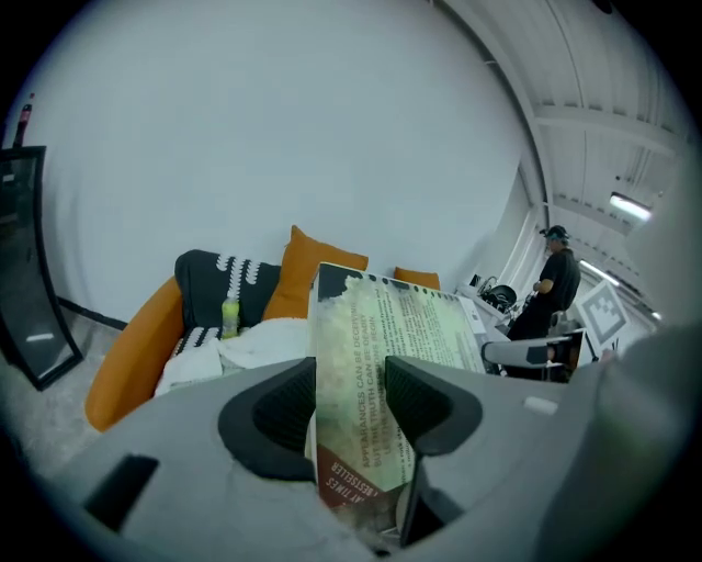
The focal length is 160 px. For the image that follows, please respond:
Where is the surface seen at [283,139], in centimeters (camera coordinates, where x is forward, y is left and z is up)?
(51.2, 26.9, 53.9)

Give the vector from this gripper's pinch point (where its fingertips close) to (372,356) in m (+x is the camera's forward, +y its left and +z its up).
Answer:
(0.006, -0.007, -0.005)

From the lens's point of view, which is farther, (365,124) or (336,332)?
(365,124)

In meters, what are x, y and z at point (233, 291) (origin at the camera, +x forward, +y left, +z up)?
(0.602, 0.494, -0.058)

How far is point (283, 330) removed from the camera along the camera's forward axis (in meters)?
0.538

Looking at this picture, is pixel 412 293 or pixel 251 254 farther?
pixel 251 254

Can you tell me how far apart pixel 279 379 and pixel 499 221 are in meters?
2.140

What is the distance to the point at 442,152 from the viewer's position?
2.543ft

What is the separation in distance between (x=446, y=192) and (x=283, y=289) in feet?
3.609

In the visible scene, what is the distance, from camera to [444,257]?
1178mm

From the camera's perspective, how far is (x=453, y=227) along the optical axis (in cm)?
108.0

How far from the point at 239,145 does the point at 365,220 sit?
639 millimetres

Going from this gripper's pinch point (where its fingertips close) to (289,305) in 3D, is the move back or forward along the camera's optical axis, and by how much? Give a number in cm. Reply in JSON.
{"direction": "forward", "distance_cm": 47.1}

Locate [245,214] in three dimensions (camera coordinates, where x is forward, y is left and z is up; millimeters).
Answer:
(580, 432, 254)

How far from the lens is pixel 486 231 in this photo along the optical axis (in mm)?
1304

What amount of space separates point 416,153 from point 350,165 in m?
0.392

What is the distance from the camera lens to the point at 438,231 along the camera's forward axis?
3.374 feet

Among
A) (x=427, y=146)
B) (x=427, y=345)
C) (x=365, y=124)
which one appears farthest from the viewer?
(x=427, y=146)

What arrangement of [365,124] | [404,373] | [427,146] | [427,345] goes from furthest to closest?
1. [427,146]
2. [365,124]
3. [427,345]
4. [404,373]

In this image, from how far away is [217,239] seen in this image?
1.870ft

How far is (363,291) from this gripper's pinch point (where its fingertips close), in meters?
0.048

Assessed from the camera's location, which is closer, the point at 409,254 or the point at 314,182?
the point at 314,182

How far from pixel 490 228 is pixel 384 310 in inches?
73.50

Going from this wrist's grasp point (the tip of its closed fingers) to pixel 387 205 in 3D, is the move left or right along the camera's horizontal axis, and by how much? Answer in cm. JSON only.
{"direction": "right", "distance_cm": 17.6}

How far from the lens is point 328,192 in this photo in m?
0.672

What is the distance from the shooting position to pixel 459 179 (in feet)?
2.984

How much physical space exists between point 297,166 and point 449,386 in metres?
0.766
